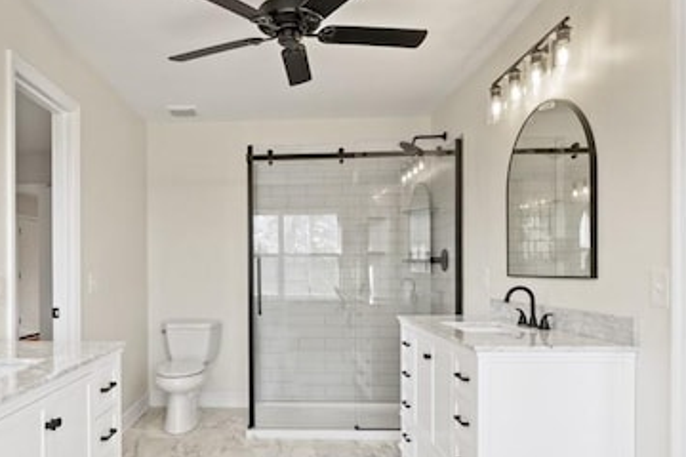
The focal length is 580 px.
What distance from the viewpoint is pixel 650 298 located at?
6.97 ft

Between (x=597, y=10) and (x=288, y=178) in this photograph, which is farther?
(x=288, y=178)

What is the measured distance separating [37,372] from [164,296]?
3.36 m

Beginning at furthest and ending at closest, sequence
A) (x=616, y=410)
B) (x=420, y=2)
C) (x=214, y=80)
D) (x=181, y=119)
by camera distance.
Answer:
(x=181, y=119), (x=214, y=80), (x=420, y=2), (x=616, y=410)

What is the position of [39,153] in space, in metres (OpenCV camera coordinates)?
(-3.24, -0.80, 5.89)

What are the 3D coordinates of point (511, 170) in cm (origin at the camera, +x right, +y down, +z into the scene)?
(89, -30, 338)

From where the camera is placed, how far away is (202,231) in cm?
487

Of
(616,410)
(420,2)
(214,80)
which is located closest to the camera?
(616,410)

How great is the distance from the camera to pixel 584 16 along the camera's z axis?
263 cm

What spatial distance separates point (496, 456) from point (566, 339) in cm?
58

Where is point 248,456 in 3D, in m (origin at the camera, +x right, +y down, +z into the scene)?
(-0.60, 1.44, 3.49)

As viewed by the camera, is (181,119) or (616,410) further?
(181,119)

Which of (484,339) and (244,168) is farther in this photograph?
(244,168)

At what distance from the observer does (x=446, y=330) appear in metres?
2.93

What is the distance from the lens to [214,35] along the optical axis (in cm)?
317

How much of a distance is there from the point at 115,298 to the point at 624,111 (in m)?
3.14

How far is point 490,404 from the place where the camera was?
214 centimetres

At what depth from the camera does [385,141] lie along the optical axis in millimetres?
4708

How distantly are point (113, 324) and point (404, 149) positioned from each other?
2.41 m

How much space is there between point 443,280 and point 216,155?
215 cm

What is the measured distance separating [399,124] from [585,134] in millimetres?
2591

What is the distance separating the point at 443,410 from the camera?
261cm

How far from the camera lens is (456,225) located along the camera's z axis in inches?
166
